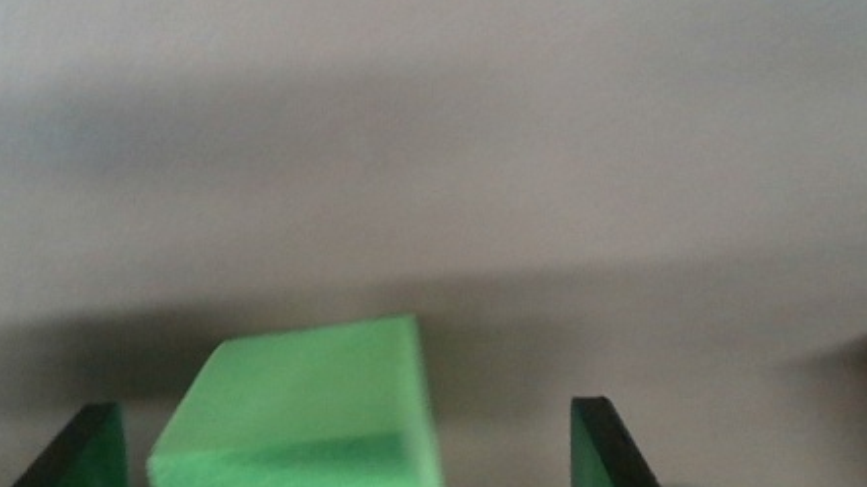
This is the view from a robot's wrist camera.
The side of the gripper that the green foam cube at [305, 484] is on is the left.
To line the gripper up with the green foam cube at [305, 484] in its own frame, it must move 1.6 centimeters down.
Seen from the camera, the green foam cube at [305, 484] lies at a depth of 16.4 centimeters.
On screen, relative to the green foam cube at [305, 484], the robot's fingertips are higher.
